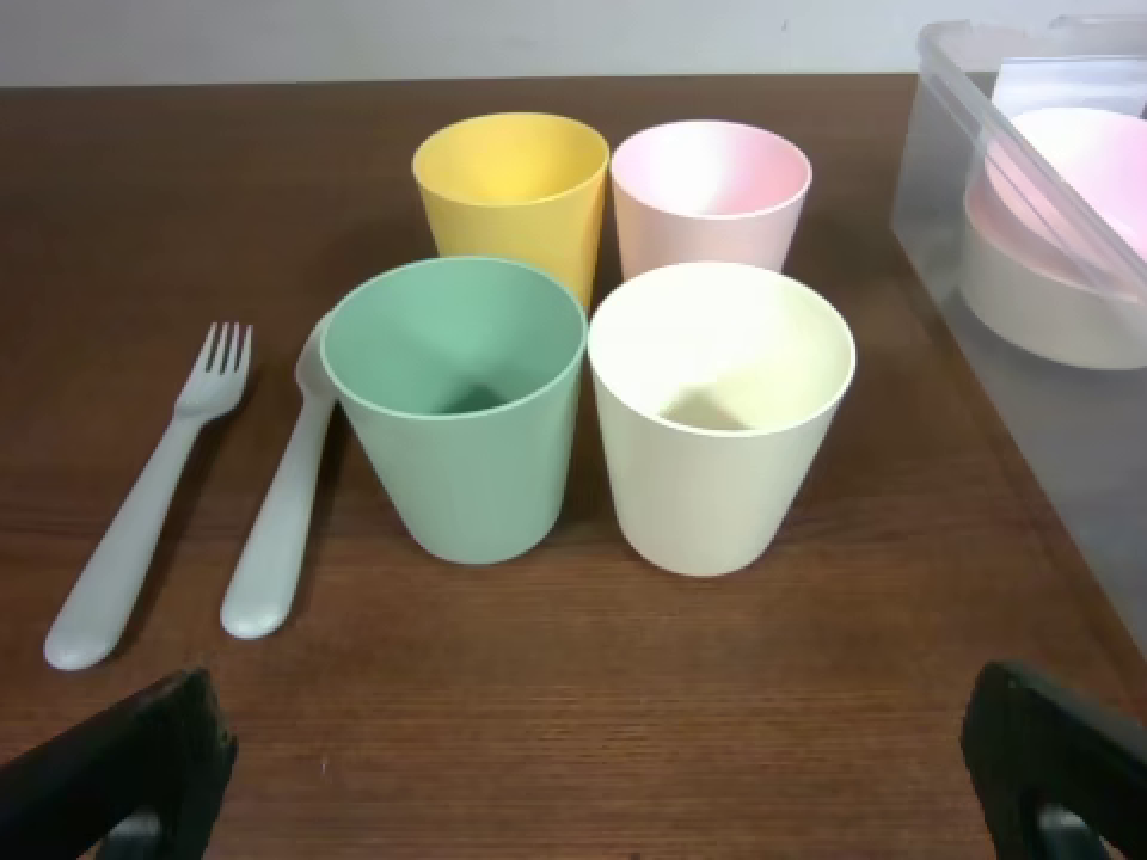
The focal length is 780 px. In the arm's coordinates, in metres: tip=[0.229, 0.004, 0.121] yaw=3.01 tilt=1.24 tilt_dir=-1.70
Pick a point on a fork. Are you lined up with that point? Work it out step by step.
Fork: at (94, 612)
Spot straight below the gripper: below the image
Error right in the image ~ -0.166 m
Error up in the image ~ 0.090 m
Image right, in the arm's axes = (cos(yaw), sin(yaw)) = (cos(3.01), sin(3.01)) = (-0.991, 0.131)
Image up, in the arm's axes = (-sin(yaw), cos(yaw)) = (-0.131, -0.991)
Move = error right * image right + error up * image up = -0.166 * (-0.991, 0.131) + 0.090 * (-0.131, -0.991) = (0.153, -0.111) m
New position = tip + move = (0.229, 0.004) + (0.153, -0.111) = (0.382, -0.107) m
Length of the move = sqrt(0.153**2 + (-0.111)**2) = 0.189 m
Lined up (within 0.02 m)? 0.189 >= 0.02, so no
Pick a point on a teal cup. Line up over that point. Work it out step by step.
Teal cup: at (455, 335)
Spot straight below the gripper: below the image
Error right in the image ~ -0.053 m
Error up in the image ~ 0.172 m
Image right, in the arm's axes = (cos(yaw), sin(yaw)) = (cos(3.01), sin(3.01)) = (-0.991, 0.131)
Image up, in the arm's axes = (-sin(yaw), cos(yaw)) = (-0.131, -0.991)
Move = error right * image right + error up * image up = -0.053 * (-0.991, 0.131) + 0.172 * (-0.131, -0.991) = (0.030, -0.177) m
New position = tip + move = (0.229, 0.004) + (0.030, -0.177) = (0.259, -0.173) m
Length of the move = sqrt(0.030**2 + (-0.177)**2) = 0.180 m
Lined up to begin with (within 0.02 m)? 0.180 >= 0.02, so no
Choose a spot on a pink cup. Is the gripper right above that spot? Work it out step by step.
Pink cup: at (710, 177)
Spot straight below the gripper: below the image
Error right in the image ~ 0.043 m
Error up in the image ~ 0.269 m
Image right, in the arm's axes = (cos(yaw), sin(yaw)) = (cos(3.01), sin(3.01)) = (-0.991, 0.131)
Image up, in the arm's axes = (-sin(yaw), cos(yaw)) = (-0.131, -0.991)
Move = error right * image right + error up * image up = 0.043 * (-0.991, 0.131) + 0.269 * (-0.131, -0.991) = (-0.078, -0.261) m
New position = tip + move = (0.229, 0.004) + (-0.078, -0.261) = (0.151, -0.257) m
Length of the move = sqrt((-0.078)**2 + (-0.261)**2) = 0.272 m
Lined up (within 0.02 m)? 0.272 >= 0.02, so no
